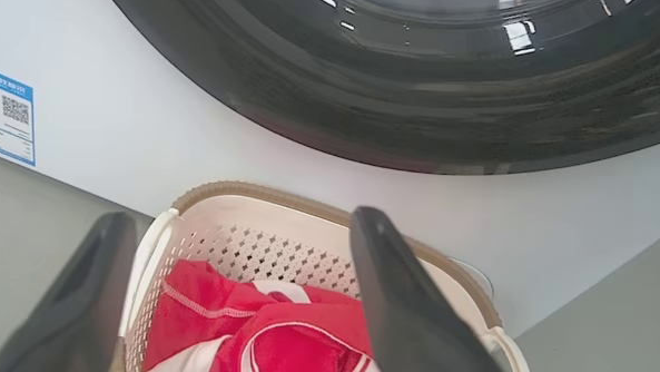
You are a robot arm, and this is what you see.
The depth of pixel x=42, y=154 is 47.0 cm.
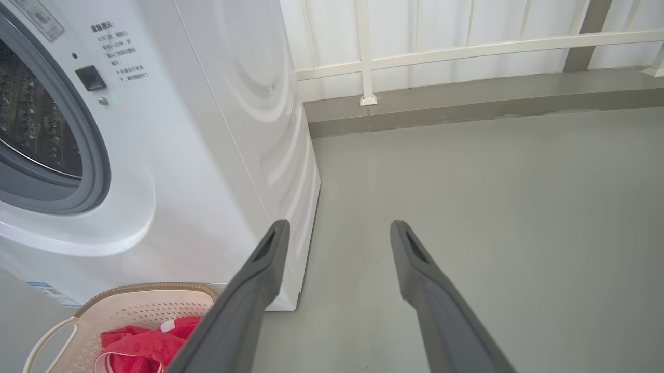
The depth of the low grey kerb seen at x=477, y=107 is 87.1 cm.
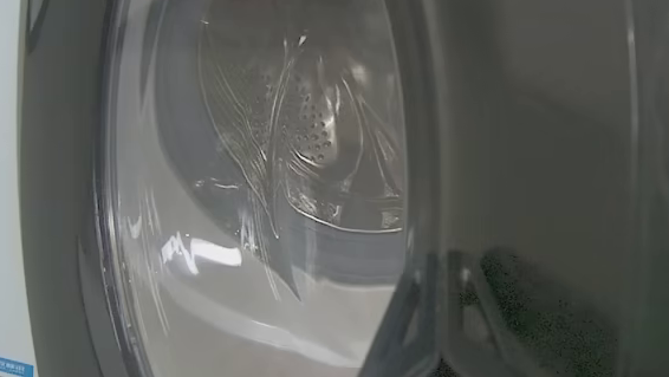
The depth of pixel x=1, y=90 is 42.7 cm.
